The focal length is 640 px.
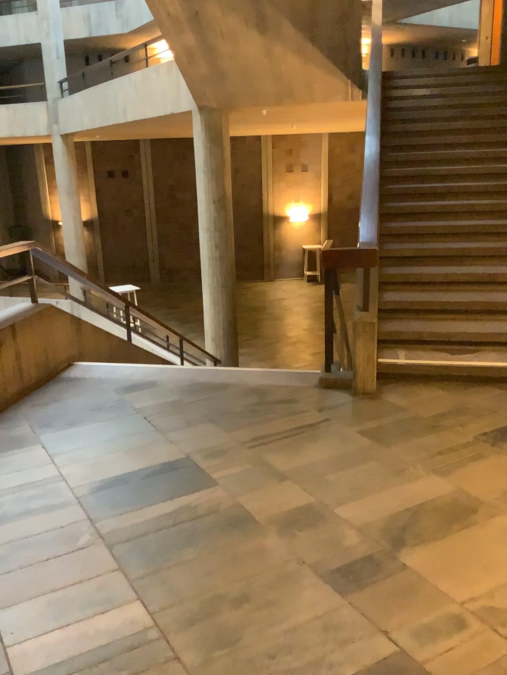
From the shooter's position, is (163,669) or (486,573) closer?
(163,669)

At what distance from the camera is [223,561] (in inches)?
95.3

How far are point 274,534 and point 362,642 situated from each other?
664 mm

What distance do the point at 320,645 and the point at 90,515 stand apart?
1199mm

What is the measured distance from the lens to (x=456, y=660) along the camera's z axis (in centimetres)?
192

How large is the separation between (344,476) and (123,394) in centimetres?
173

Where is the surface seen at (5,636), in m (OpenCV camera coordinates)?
(-0.80, 0.96, 2.05)

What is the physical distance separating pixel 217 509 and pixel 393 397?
1.63 meters

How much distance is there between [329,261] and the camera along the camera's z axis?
390 centimetres

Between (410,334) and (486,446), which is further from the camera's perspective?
(410,334)

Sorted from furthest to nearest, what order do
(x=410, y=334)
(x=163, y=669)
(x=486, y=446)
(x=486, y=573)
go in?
(x=410, y=334) → (x=486, y=446) → (x=486, y=573) → (x=163, y=669)

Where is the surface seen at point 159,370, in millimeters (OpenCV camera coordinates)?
(-679, 241, 4653)

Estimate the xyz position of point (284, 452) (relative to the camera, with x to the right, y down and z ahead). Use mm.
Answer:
(157, 593, 3320)

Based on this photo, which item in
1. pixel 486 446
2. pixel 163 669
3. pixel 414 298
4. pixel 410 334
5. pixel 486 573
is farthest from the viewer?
pixel 414 298

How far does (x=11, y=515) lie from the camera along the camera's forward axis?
108 inches

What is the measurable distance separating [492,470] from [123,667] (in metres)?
1.92

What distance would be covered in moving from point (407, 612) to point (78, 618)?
43.1 inches

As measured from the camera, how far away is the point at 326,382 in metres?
4.36

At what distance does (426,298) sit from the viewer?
494cm

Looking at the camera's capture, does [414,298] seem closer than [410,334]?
No

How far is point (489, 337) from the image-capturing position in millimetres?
4500

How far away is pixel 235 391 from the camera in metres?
4.23

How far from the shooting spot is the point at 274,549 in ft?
8.17
